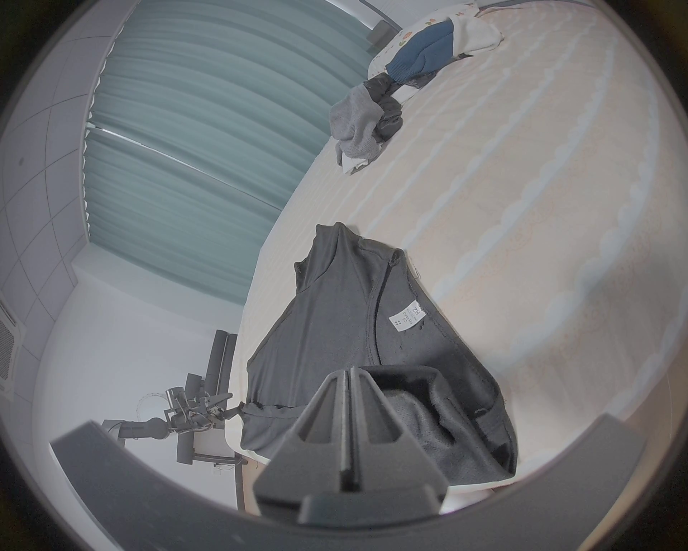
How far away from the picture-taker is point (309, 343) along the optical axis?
0.965ft

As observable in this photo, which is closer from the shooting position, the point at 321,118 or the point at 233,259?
the point at 321,118

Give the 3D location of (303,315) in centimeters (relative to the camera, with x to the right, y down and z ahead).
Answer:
(-7.4, 7.4, 33.8)

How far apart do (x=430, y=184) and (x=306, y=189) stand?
33.28 inches

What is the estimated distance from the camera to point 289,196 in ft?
5.28

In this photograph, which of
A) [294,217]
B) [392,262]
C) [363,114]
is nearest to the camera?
[392,262]

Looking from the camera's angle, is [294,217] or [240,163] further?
[240,163]

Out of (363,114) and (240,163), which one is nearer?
(363,114)

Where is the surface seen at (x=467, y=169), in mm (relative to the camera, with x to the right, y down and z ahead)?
(136, -115, 163)

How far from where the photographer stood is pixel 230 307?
2.40 meters

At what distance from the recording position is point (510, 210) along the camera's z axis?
11.7cm

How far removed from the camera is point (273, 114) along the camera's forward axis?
1116 mm

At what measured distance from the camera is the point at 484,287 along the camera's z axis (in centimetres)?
12.1

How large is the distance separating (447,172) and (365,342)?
0.22 meters

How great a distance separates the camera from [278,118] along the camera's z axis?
3.760 ft

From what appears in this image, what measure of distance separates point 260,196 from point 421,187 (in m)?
1.73

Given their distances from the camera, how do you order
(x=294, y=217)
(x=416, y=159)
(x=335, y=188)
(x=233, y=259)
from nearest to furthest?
(x=416, y=159) → (x=335, y=188) → (x=294, y=217) → (x=233, y=259)

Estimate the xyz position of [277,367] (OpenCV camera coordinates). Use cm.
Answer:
(-14.9, 20.6, 37.6)

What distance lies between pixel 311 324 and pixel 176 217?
7.244ft

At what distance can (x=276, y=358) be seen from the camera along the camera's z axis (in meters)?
0.40

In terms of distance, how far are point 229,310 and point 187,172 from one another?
1822mm

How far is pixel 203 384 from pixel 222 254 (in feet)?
4.96

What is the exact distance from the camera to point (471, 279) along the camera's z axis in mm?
132
